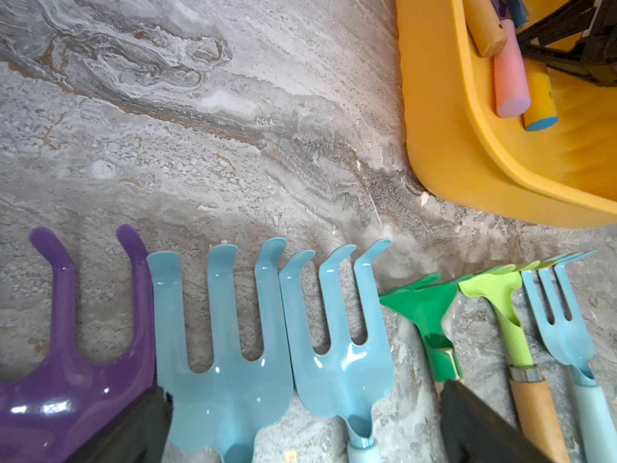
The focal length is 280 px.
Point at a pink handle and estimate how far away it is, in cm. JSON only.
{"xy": [508, 63], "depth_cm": 26.2}
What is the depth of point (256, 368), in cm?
14.6
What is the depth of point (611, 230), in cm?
31.3
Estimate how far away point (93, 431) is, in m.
0.115
